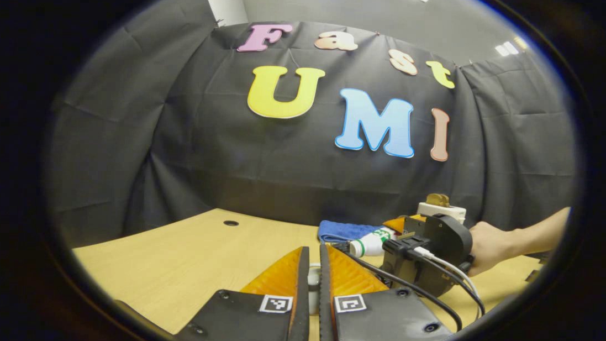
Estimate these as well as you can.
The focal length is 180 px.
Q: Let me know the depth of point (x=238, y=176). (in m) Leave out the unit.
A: 0.719
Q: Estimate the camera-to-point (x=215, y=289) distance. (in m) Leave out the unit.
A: 0.215
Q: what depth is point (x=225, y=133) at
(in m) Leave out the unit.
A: 0.716
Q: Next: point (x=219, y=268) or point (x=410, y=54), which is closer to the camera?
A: point (x=219, y=268)
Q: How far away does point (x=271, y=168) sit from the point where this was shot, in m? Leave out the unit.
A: 0.721
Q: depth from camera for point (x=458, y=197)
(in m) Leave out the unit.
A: 0.695
